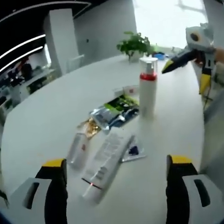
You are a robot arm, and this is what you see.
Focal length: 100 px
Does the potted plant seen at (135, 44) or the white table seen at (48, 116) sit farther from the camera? The potted plant
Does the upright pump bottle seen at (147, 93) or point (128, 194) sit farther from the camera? The upright pump bottle seen at (147, 93)
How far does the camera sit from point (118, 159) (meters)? Approx. 0.18 m
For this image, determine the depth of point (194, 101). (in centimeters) Approx. 30 cm
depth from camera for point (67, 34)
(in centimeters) Approx. 199 cm
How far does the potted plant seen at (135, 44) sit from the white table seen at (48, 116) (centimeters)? Approx. 92 cm
